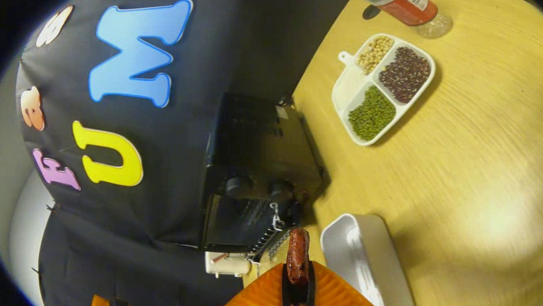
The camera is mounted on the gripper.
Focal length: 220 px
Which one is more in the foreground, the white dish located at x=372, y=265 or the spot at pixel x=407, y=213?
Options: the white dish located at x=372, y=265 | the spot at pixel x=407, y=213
the white dish located at x=372, y=265
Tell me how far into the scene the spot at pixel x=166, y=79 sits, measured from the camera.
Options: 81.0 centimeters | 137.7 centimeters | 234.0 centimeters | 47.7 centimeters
47.7 centimeters
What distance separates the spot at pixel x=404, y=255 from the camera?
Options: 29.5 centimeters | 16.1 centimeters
16.1 centimeters
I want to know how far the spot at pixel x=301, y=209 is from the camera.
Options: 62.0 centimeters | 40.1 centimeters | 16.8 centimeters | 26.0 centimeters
40.1 centimeters
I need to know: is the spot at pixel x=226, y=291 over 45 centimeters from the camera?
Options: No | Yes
Yes
